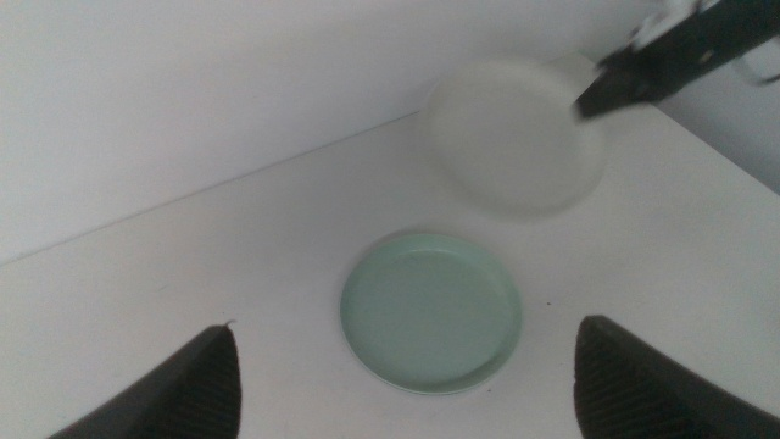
Width of the mint green bowl please.
[A] 14.9 inches
[B] 10.4 inches
[C] 7.3 inches
-> C
Compute the depth of the mint green bowl in camera coordinates.
[A] 23.4 inches
[B] 6.7 inches
[C] 12.5 inches
-> A
